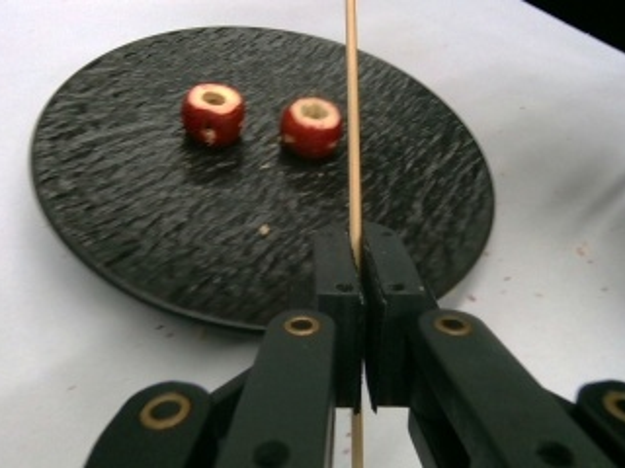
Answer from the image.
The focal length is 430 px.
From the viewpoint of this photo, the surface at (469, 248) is 17.5 centimeters away.
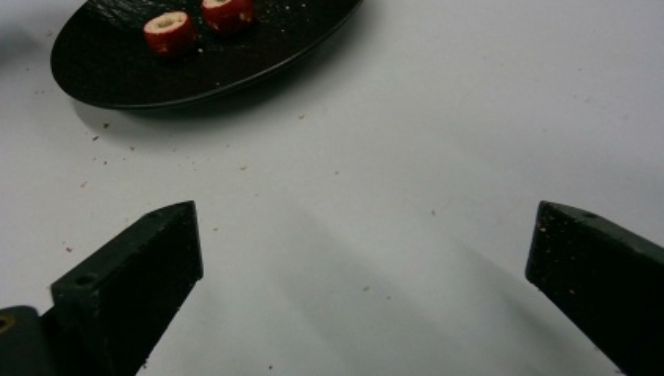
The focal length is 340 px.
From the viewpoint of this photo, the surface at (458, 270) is 11.5 centimeters away.
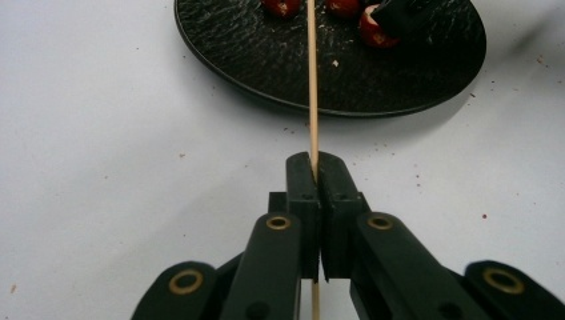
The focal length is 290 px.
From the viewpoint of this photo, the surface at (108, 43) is 19.3 centimeters away.
